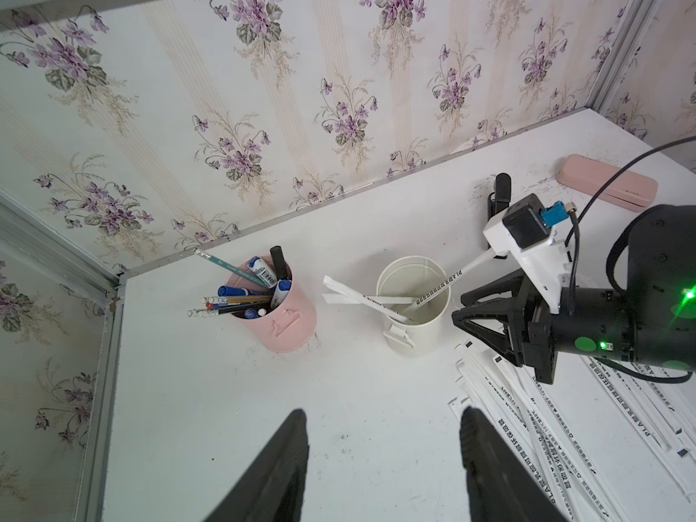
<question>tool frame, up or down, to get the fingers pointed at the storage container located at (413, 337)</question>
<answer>Go down.</answer>
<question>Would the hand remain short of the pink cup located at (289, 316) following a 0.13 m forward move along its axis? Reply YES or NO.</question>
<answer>YES</answer>
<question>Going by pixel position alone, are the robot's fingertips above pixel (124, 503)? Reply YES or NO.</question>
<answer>YES.</answer>
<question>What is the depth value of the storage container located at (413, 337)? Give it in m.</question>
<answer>About 0.368 m from the camera.</answer>
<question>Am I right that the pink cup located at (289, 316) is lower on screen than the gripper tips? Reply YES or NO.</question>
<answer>NO.</answer>
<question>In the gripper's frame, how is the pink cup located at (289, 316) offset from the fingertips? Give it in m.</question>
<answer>You'd move 0.134 m to the left, 0.152 m down and 0.251 m forward.</answer>
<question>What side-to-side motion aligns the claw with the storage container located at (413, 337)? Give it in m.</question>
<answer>0.029 m to the right, roughly.</answer>
